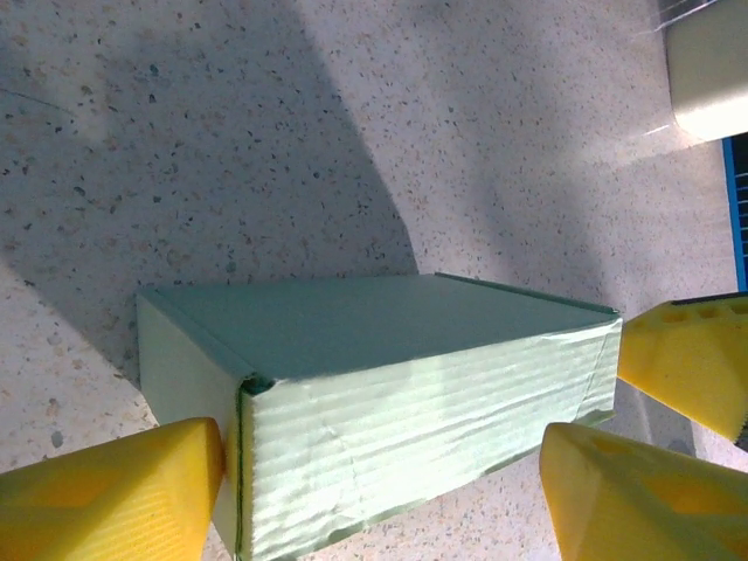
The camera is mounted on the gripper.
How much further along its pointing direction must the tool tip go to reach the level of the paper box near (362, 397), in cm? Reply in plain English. For the fingertips to be even with the paper box near (362, 397), the arm must advance 1 centimetre.
